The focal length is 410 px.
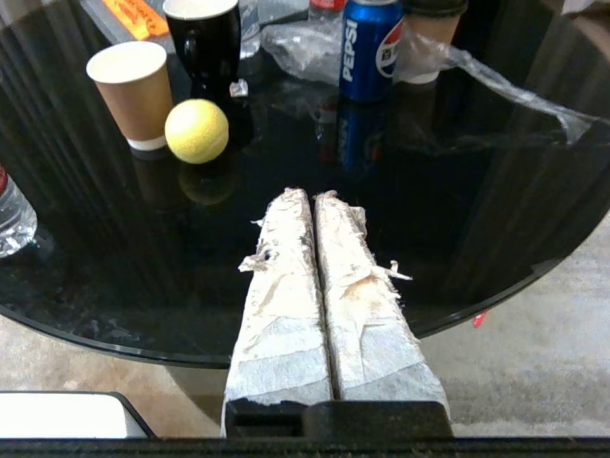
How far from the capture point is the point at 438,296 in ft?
1.11

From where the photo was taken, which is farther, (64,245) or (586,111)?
(586,111)

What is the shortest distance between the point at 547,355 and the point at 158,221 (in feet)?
2.32

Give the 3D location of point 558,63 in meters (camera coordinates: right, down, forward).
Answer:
(0.332, -0.218, 0.561)

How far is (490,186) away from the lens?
0.42m

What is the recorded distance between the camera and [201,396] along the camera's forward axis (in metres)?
0.70

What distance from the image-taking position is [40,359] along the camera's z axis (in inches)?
28.89

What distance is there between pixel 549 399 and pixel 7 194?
0.81 metres

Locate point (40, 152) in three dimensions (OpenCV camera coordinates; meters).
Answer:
(-0.314, -0.090, 0.461)

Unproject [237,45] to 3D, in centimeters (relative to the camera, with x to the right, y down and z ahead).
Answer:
(-8.6, -23.0, 50.9)

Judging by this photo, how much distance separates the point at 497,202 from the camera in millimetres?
409

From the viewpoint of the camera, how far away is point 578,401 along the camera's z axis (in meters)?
0.69

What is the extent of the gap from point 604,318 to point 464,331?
26.3 cm

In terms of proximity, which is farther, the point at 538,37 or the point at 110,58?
the point at 538,37

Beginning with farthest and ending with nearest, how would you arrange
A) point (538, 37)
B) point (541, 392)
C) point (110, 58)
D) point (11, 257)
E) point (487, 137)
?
point (541, 392)
point (538, 37)
point (487, 137)
point (110, 58)
point (11, 257)

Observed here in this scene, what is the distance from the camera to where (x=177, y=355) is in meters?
0.30

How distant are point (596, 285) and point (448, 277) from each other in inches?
26.52

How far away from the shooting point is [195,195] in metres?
0.41

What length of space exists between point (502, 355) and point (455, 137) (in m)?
0.46

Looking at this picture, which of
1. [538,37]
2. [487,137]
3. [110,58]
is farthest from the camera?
[538,37]

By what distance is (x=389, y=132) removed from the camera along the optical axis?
47.8 cm

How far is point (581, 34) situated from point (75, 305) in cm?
72.8
